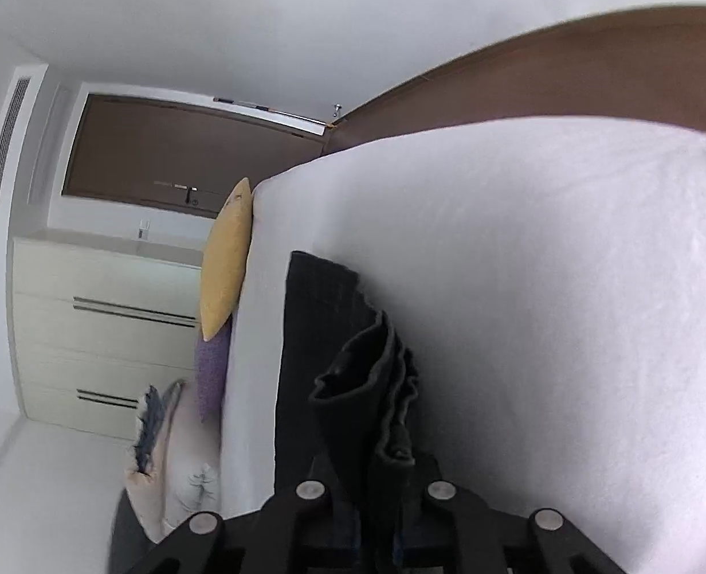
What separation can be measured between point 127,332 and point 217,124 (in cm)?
193.1

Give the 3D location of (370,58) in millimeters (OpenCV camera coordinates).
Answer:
(83, -1295, 1681)

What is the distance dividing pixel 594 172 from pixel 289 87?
2682 millimetres

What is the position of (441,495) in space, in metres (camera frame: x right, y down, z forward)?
(0.021, 0.049, 0.071)

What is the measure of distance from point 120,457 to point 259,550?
10.774 ft

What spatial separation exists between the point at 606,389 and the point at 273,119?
3238 mm

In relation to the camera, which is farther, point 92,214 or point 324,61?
point 92,214

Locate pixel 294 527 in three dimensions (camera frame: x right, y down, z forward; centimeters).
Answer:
(-1.3, 5.0, 6.2)

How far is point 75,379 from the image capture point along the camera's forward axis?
7.827 ft

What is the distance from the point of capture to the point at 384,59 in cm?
165.8

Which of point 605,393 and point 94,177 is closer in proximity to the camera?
point 605,393

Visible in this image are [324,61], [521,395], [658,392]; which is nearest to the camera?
[658,392]

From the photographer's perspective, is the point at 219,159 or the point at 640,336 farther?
the point at 219,159

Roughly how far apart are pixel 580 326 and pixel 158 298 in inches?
118.13

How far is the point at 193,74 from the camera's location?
7.012 ft

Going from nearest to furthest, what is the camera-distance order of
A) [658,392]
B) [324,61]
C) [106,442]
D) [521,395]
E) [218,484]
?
1. [658,392]
2. [521,395]
3. [218,484]
4. [324,61]
5. [106,442]

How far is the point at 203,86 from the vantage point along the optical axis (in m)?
2.374

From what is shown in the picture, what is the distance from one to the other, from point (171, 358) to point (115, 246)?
1.070m

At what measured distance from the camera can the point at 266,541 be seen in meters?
0.056

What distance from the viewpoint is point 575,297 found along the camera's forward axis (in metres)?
0.087

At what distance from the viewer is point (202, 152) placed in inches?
107.36

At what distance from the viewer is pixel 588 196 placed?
88mm

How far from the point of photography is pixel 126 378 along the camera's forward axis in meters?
2.555
